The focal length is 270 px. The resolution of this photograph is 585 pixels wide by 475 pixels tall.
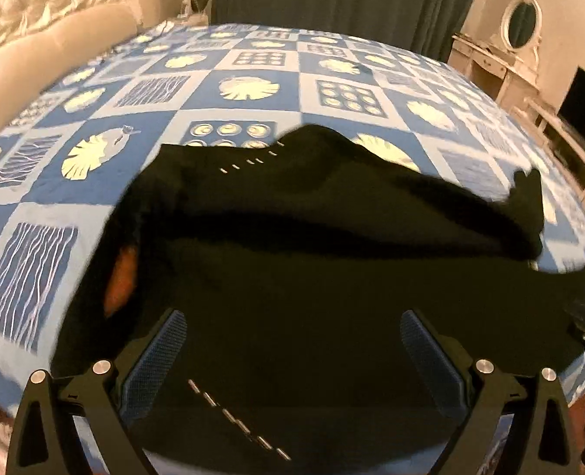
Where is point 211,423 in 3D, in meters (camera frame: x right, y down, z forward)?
(-0.056, 0.130, 0.146)

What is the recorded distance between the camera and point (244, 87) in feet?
1.625

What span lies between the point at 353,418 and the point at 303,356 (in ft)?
0.204

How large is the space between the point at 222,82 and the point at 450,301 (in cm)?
59.2

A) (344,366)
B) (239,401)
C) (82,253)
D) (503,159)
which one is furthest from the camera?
(503,159)

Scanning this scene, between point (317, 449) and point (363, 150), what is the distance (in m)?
0.327

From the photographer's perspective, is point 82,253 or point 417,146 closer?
point 82,253

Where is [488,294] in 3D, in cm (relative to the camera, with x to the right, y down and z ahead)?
(21.9, 6.4, 23.5)

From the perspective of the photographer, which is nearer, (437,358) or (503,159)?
(437,358)

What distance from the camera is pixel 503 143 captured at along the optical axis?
0.545 metres

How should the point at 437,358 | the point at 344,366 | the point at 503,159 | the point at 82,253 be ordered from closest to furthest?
the point at 437,358, the point at 344,366, the point at 82,253, the point at 503,159

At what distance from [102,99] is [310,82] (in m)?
0.513

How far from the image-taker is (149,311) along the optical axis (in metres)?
0.193

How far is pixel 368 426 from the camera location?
15.1cm

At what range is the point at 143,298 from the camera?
197mm

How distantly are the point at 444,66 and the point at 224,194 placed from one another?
5.518 ft

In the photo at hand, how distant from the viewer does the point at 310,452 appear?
13.7cm

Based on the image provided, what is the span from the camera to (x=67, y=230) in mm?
236

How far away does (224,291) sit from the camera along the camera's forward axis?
0.695ft

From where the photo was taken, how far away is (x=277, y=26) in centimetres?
211.4

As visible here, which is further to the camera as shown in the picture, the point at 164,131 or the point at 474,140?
the point at 474,140

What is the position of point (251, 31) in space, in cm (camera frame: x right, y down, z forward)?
(-19.8, -100.3, 100.0)

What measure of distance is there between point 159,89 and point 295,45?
2.012ft
